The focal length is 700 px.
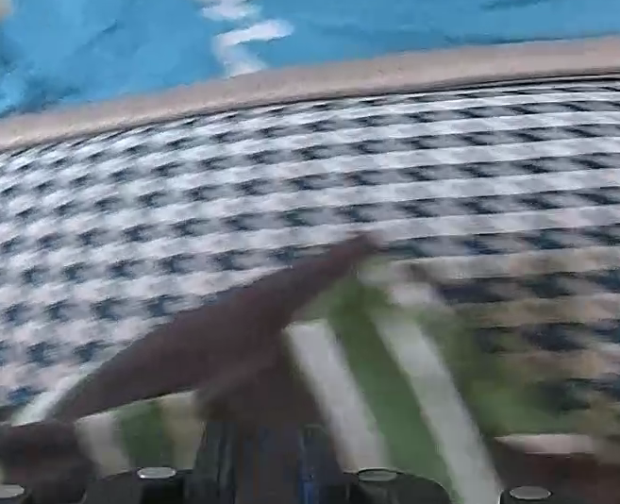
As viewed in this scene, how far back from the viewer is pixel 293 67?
1.239 ft

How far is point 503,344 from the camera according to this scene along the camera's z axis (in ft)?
0.752

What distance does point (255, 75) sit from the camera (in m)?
0.378

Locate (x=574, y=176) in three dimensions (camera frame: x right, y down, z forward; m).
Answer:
(0.110, -0.032, 0.280)

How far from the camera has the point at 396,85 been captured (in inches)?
13.81

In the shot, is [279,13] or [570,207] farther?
[279,13]

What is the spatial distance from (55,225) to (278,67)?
0.148 meters

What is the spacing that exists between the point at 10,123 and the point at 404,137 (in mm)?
247

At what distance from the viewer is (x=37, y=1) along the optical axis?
1.255 ft

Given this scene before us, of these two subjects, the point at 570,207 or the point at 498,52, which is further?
the point at 498,52

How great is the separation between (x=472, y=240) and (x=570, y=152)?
6.8 cm

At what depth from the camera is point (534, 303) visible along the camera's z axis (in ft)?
0.782

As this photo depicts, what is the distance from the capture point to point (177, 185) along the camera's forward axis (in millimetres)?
336

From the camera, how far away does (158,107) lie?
0.386 m

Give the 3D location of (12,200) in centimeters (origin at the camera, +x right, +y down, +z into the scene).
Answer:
(-16.1, -2.9, 36.3)

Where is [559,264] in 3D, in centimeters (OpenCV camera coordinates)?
(9.1, 0.4, 24.8)

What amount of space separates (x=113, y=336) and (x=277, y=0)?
20.2 centimetres

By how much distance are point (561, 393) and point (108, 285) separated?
0.630 feet

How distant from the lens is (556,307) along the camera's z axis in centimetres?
23.6

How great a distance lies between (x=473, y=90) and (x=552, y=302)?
5.76 inches
